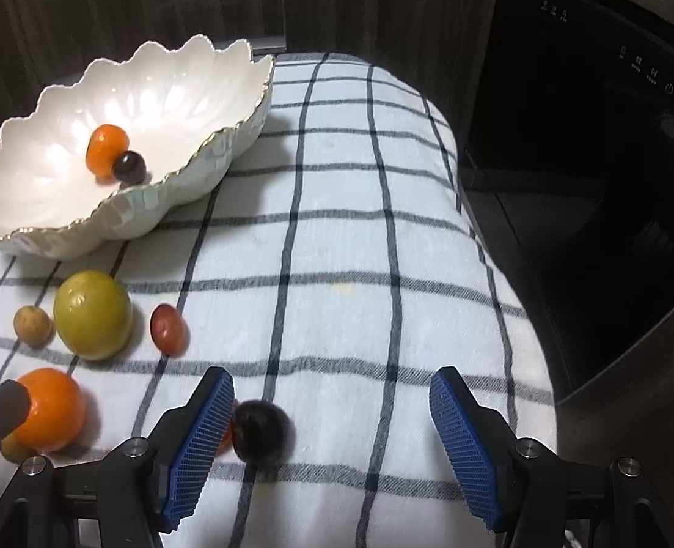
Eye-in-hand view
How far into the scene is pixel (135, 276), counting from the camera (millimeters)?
roughly 218 mm
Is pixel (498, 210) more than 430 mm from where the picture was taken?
yes
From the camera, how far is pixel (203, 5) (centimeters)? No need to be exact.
roughly 55 cm
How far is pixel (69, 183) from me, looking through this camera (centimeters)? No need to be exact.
roughly 27 cm
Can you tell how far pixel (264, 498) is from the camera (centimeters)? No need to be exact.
roughly 14 cm
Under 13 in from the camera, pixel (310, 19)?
no
